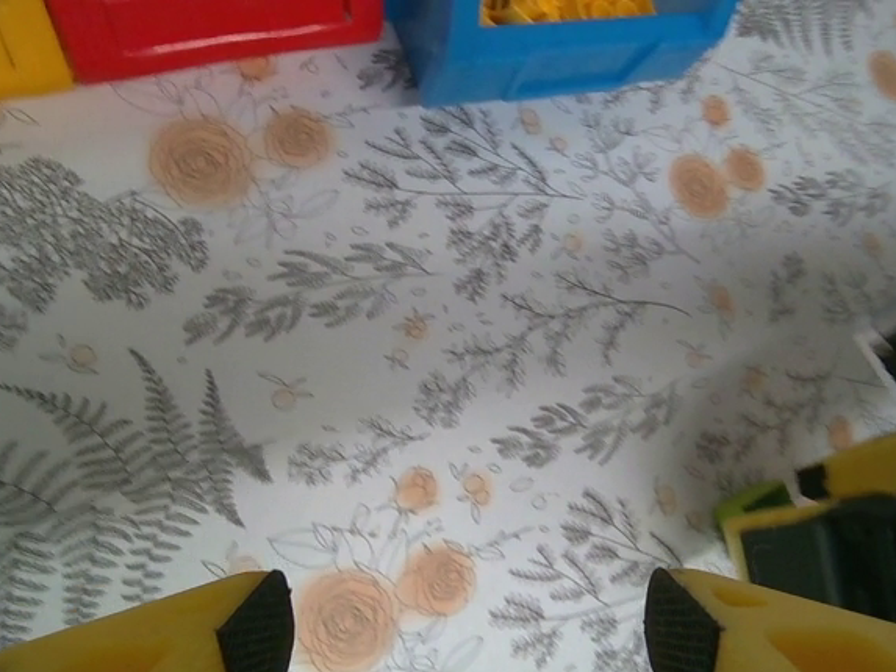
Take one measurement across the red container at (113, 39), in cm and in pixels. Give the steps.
Actual size ≈ 11.4 cm
Opposite edges: (61, 41), (368, 41)
Size in pixels = 368 - 61 = 307 px
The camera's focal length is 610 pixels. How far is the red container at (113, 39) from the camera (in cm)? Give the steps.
Depth = focal length · actual size / size in pixels = 610 · 11.4 / 307 = 22.7 cm
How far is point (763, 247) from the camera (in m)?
0.352
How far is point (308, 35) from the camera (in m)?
0.244
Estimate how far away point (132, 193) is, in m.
0.239
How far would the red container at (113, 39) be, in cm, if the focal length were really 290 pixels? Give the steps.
Depth = focal length · actual size / size in pixels = 290 · 11.4 / 307 = 10.8 cm
